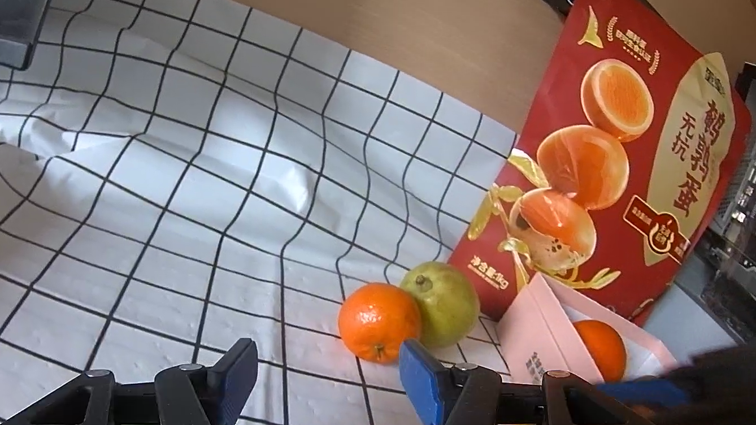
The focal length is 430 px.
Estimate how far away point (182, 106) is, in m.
0.298
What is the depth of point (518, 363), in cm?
29.8
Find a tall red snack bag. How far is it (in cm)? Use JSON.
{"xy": [628, 151], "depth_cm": 29.9}
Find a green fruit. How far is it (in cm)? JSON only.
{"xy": [443, 291], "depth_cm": 25.5}
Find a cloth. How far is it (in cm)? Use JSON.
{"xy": [191, 174], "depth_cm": 28.6}
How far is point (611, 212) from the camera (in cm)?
31.7
